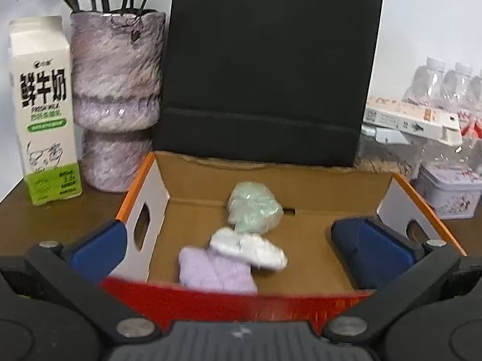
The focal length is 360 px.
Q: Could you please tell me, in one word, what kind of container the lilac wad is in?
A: Box
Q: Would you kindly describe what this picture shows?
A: A black gripper with blue pads is held in front of an open cardboard box containing soft-looking pale green, white and lilac wads and a dark bundle, with a milk carton, a large black panel and some clear plastic bottles behind it.
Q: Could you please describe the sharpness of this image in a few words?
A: Slightly soft and grainy
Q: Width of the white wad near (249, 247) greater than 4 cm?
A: no
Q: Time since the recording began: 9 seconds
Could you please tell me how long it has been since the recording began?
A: It has been 9 seconds since the recording began.
